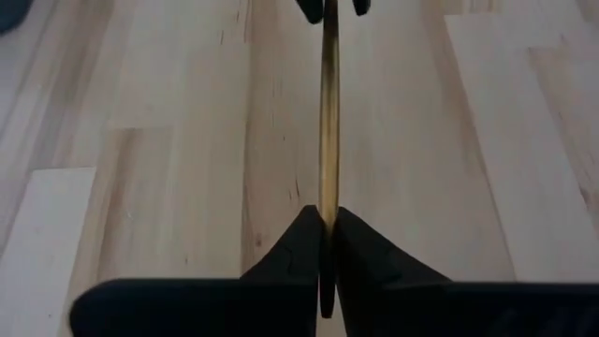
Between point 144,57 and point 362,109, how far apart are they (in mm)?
160

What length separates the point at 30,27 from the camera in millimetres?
235

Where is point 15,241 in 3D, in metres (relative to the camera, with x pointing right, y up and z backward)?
(-0.162, -0.040, -0.170)

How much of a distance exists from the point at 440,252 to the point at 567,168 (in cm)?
9.0

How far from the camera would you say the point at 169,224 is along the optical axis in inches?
6.67

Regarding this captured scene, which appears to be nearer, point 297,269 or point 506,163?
point 297,269

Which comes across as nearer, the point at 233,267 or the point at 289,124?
the point at 233,267

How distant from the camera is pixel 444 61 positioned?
201 millimetres

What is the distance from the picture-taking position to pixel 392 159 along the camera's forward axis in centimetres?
17.7

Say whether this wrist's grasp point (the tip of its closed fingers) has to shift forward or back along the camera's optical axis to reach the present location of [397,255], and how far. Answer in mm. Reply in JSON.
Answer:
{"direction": "back", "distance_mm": 40}

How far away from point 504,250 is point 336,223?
116 mm

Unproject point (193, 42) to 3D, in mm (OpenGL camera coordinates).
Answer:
(-79, 94, -220)

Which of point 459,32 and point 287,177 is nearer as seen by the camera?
point 287,177

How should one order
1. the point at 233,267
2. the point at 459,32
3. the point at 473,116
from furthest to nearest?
the point at 459,32, the point at 473,116, the point at 233,267

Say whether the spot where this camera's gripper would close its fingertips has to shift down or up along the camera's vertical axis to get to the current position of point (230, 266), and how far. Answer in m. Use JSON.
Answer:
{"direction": "down", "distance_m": 0.031}

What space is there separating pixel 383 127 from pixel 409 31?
8.2 cm

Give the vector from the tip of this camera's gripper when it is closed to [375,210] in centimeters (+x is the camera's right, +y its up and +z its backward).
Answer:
(3.1, -0.2, -5.7)

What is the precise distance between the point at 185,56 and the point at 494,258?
22.9cm

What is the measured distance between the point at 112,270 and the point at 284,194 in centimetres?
10.1

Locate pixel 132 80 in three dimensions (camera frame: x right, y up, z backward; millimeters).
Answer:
(-118, 64, -210)

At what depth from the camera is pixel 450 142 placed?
179 mm

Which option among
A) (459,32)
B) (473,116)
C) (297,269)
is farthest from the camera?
(459,32)

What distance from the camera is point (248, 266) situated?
159mm

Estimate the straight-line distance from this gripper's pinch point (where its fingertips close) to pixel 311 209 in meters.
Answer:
0.011

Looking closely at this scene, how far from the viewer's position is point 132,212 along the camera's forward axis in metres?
0.173

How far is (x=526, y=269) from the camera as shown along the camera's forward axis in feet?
0.495

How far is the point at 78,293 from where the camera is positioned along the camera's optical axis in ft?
0.517
